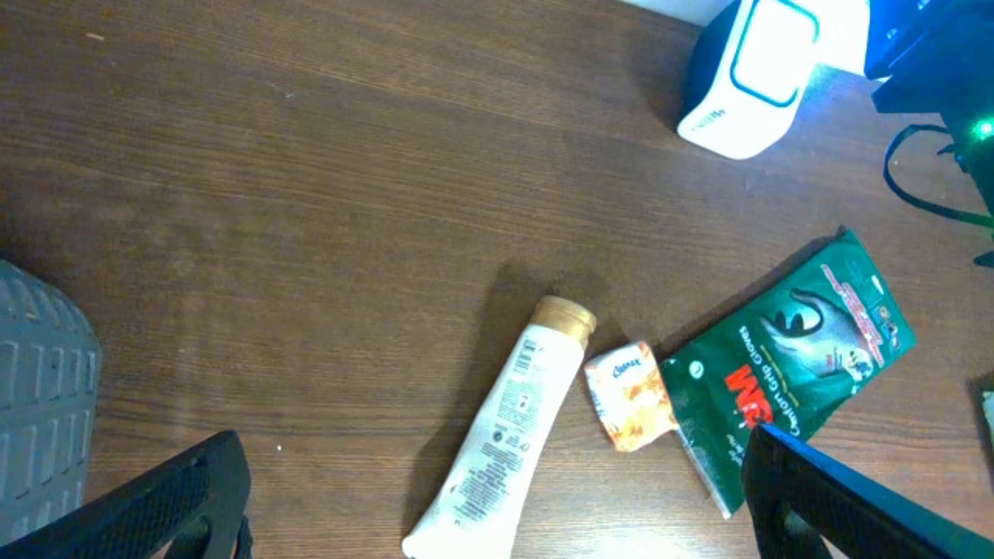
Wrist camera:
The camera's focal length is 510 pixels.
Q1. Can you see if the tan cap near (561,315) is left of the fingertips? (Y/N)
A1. N

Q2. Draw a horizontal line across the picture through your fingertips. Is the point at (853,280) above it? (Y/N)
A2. Y

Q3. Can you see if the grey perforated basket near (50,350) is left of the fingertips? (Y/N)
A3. Y

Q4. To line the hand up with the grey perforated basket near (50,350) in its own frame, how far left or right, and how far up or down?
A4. left: 0.200 meters, down: 0.054 meters

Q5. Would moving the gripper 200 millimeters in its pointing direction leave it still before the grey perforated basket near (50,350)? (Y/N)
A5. N

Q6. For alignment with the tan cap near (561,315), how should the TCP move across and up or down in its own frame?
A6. right: 0.047 meters, down: 0.114 meters

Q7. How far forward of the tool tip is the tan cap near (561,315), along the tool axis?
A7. 0.251 meters

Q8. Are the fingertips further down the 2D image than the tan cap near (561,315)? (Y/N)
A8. Y

